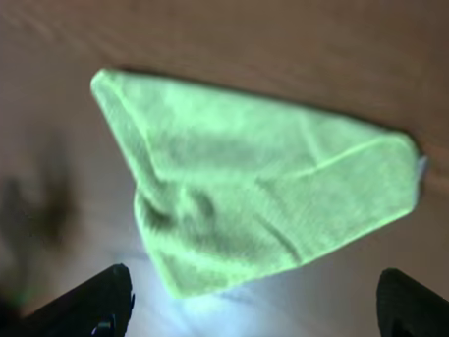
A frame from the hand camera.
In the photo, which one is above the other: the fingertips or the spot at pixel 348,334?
the fingertips
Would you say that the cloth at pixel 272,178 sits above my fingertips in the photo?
yes
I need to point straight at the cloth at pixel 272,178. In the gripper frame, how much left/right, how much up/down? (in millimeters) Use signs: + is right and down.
[20, 68]
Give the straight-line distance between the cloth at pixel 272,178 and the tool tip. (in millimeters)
237
